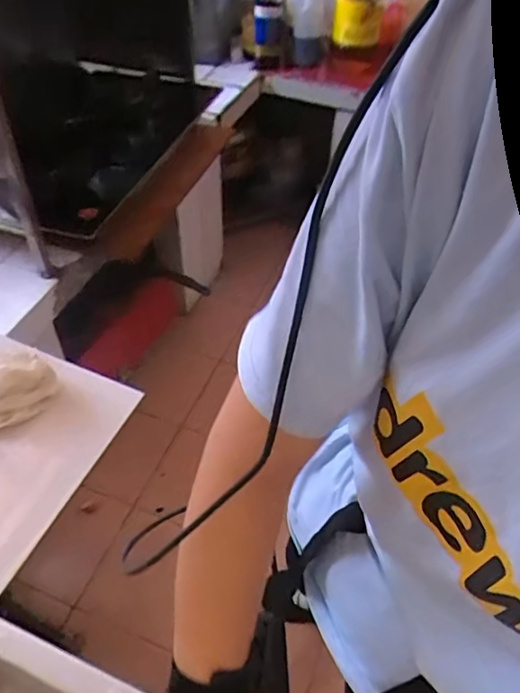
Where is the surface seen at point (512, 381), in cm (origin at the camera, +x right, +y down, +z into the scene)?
(11.2, 1.6, 25.1)

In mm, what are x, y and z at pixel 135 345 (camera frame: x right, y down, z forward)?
(-377, -1, 1688)

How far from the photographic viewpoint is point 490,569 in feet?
0.942

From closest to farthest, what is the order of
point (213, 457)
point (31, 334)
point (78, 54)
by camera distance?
point (213, 457)
point (31, 334)
point (78, 54)

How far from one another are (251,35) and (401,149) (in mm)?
1627

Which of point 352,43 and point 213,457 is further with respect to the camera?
point 352,43

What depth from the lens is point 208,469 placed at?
0.381m

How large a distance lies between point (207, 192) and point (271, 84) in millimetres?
356

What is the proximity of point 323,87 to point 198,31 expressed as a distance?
40.5 cm

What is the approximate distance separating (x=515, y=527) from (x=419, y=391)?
78 mm

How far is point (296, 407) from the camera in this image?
1.066ft

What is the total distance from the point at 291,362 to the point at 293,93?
5.272 feet

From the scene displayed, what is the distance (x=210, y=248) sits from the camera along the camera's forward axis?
184.3cm

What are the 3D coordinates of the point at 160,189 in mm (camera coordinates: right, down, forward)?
(-223, -351, 1274)

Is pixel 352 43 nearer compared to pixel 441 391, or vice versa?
pixel 441 391

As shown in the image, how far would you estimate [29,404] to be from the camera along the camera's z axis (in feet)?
2.625

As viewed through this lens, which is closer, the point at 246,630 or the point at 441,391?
the point at 441,391

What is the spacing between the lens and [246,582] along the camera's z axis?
389 millimetres

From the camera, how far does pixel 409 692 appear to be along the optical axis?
1.470 feet

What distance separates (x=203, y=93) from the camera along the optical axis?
1.542m

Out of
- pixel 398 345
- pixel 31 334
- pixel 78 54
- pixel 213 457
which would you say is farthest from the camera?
pixel 78 54

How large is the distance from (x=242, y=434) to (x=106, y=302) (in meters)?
1.116

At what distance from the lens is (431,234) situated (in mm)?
261
